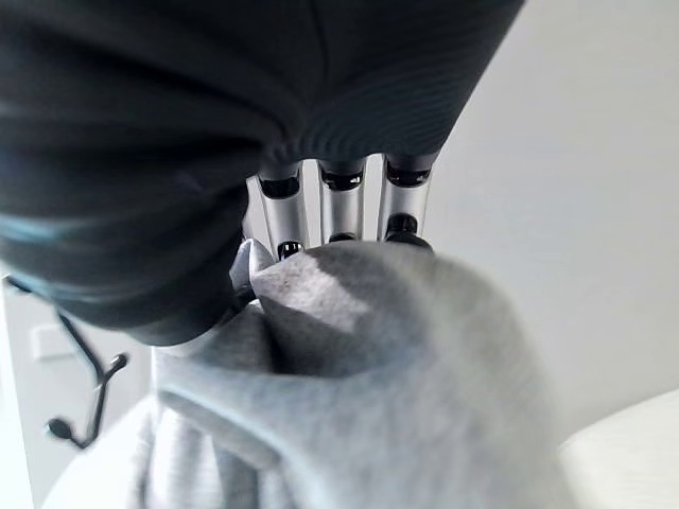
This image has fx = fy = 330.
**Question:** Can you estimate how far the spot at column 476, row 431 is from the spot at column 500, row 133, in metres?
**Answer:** ~0.536 metres.

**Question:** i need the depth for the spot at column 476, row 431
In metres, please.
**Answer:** ~0.077 metres.

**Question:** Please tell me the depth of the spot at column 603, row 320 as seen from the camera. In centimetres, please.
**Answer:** ~45.0 centimetres.

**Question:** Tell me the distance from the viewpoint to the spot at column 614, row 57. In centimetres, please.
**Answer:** ~40.2 centimetres.

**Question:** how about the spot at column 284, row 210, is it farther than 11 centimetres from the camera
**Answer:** Yes.

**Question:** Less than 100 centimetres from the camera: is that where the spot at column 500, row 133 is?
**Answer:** Yes.

